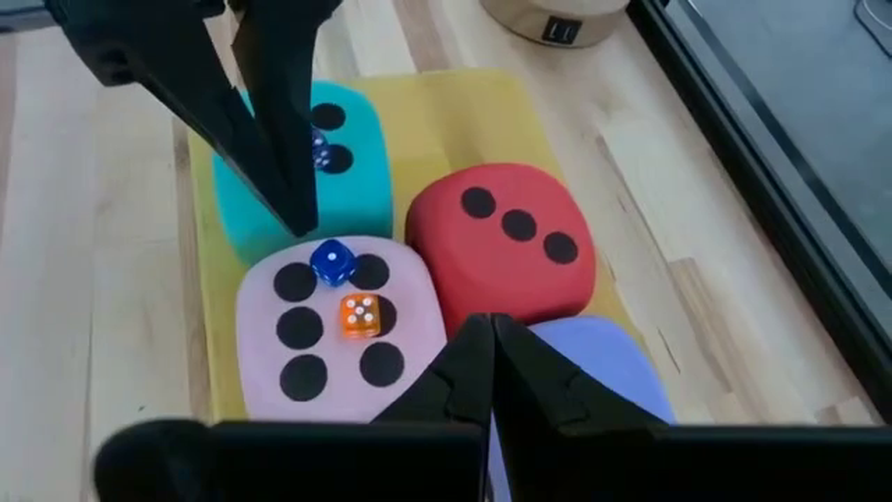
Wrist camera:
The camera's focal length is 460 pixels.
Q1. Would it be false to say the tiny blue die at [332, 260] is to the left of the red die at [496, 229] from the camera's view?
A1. No

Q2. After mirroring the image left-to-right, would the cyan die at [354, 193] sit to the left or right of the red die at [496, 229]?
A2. Right

